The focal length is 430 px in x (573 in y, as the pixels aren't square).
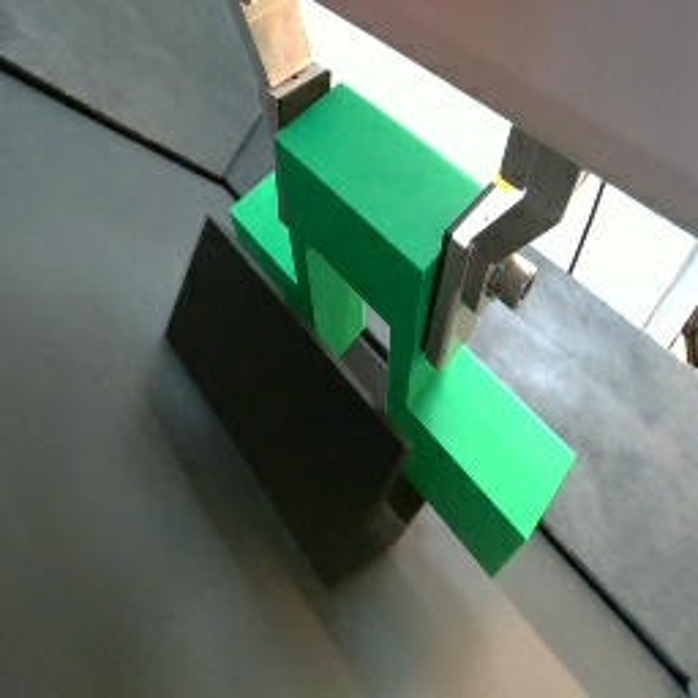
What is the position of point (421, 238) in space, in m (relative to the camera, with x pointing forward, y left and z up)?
(0.114, -0.021, 0.023)

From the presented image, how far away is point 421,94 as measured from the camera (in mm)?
962

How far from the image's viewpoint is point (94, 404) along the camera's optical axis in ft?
0.471

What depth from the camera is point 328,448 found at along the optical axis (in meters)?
0.151

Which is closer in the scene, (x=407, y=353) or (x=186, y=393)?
(x=407, y=353)

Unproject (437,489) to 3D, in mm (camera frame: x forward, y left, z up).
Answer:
(164, -37, -40)

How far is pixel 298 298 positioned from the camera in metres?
0.180

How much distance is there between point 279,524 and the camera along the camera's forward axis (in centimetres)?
15.7

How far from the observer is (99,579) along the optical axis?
0.341 ft

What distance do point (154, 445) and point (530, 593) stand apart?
0.210 meters

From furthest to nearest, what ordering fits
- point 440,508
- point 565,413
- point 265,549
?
point 565,413 > point 440,508 > point 265,549

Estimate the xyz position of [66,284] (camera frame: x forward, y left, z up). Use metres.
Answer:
(0.183, 0.119, 0.022)

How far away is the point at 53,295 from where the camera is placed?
0.172 m

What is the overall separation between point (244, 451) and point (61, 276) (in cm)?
10.1

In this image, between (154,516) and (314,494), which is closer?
(154,516)

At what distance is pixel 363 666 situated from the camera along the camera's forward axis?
0.134 meters

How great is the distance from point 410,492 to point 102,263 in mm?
175

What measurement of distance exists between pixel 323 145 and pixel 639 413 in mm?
357

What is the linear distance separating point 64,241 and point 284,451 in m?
0.142

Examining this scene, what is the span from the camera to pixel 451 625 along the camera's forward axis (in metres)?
0.175

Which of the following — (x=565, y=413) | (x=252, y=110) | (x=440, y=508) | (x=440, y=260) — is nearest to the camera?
(x=440, y=260)

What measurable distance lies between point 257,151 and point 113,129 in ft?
0.592

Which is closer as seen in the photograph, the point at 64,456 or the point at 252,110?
the point at 64,456
